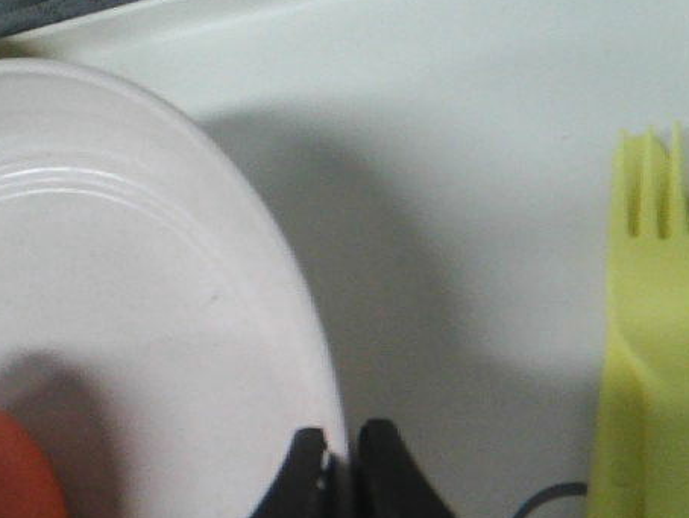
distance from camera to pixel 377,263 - 198 millimetres
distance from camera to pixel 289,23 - 241 millimetres
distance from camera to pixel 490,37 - 209 millimetres
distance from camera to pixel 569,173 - 185 millimetres
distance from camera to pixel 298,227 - 212 millimetres
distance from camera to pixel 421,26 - 220 millimetres
